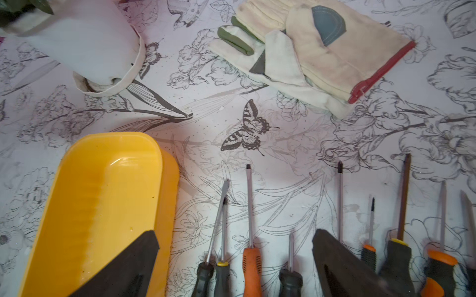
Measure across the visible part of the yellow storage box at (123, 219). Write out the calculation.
Physical size ≈ 16.1 cm
Edge pixels: (44, 210), (173, 225)
Apparent size = √((173 − 44)² + (225 − 210)²) = 130 px
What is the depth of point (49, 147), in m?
0.34
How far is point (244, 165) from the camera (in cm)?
24.6
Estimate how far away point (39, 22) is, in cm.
21.2
